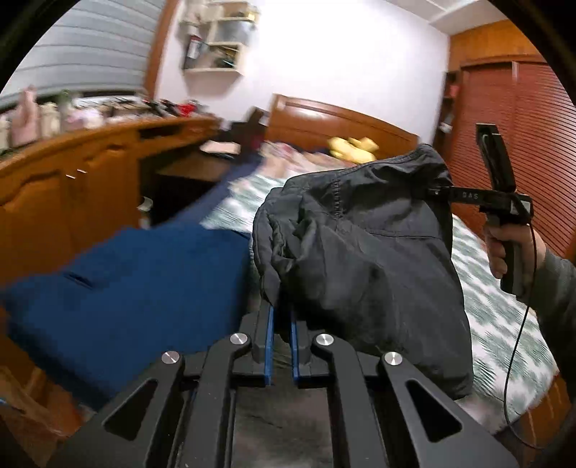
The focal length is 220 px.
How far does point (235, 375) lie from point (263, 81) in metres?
2.067

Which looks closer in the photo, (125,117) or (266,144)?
(125,117)

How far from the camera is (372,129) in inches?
64.45

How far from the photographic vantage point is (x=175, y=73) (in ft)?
4.213

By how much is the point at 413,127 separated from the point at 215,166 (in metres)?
1.798

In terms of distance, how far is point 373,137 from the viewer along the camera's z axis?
1658mm

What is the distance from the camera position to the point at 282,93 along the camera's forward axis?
160.2 cm

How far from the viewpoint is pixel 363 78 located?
4.795ft

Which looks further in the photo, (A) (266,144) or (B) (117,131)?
(A) (266,144)

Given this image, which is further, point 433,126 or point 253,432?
point 433,126

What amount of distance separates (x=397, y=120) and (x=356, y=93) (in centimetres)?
45.3

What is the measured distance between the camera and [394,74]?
1387mm

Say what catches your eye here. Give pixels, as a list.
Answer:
- bed (504,309)
- dark grey jacket (359,251)

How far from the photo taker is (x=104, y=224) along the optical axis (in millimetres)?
674

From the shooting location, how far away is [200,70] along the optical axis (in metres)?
1.349

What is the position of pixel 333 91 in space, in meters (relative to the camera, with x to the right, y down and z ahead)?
(0.447, -1.307, 1.559)

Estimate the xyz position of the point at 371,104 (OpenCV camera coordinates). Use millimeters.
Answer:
(796, -1227, 1581)

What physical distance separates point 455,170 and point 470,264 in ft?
3.499
